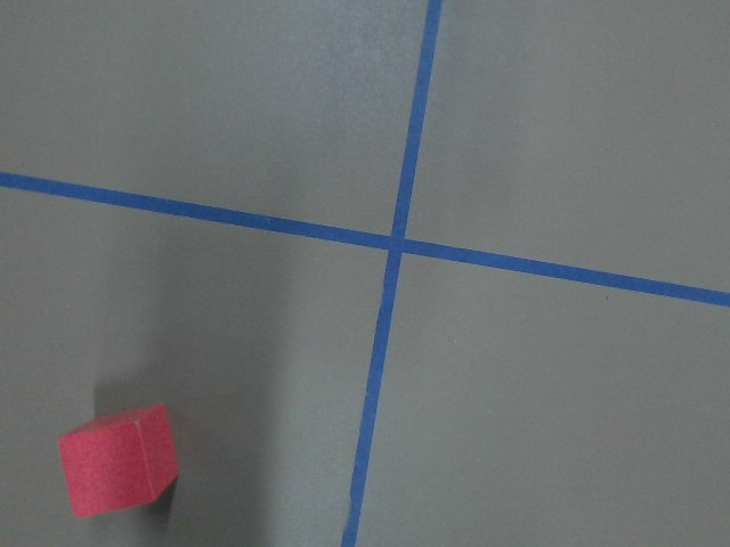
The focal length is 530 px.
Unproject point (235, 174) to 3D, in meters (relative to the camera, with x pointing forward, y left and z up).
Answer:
(0.382, 0.094, 0.070)

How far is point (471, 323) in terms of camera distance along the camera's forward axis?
1.283ft

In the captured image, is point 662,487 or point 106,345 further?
point 662,487

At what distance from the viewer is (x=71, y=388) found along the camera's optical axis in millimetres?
372

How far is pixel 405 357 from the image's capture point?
387 millimetres

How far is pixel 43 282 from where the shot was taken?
37.2cm

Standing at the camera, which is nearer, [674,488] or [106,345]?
[106,345]

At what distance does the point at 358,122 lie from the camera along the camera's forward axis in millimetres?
388

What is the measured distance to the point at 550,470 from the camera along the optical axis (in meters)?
0.39

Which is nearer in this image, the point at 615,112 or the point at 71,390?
the point at 71,390

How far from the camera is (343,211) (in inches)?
15.22

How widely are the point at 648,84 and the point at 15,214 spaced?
1.566 ft

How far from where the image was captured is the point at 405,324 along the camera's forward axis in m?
0.39

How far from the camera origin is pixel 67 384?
0.37m

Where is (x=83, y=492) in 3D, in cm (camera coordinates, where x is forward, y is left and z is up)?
(32.0, 17.2, -13.5)

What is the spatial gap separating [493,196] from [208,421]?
265mm

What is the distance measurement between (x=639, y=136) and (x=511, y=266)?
5.57 inches

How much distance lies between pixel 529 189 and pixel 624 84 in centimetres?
11.1

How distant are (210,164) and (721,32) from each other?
406mm

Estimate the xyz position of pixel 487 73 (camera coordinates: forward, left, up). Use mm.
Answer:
(395, -92, 149)

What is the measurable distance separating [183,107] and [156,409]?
0.705 feet
